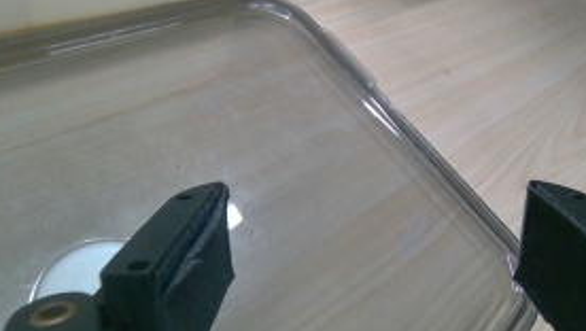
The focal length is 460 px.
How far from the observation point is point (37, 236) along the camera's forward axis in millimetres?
145

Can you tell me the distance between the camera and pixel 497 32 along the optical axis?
321mm

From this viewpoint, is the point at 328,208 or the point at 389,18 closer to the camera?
the point at 328,208

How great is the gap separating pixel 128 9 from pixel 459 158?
0.170 meters

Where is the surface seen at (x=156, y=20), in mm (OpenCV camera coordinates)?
(-60, -64, 212)

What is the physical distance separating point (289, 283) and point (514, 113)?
0.191m

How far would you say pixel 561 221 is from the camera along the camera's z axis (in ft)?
0.263

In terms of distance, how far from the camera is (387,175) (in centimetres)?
20.6

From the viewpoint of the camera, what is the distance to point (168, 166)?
0.569ft

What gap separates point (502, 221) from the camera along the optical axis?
207 mm

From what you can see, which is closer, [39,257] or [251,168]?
[39,257]

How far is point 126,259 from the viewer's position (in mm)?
74

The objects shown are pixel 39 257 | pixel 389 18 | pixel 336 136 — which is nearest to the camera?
pixel 39 257

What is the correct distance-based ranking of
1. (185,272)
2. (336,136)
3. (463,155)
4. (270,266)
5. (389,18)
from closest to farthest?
(185,272)
(270,266)
(336,136)
(463,155)
(389,18)

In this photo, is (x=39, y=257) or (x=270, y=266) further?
(x=270, y=266)

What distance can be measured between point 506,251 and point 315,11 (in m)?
0.163

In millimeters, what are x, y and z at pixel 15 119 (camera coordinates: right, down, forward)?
(-94, -15, 165)

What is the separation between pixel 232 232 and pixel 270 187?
25mm

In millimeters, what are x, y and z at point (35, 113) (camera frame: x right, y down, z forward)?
(-89, -18, 168)

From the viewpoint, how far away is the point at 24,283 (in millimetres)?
137

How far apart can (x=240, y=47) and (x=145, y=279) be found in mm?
168

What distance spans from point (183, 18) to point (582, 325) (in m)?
0.200

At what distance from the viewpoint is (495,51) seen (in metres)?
0.306
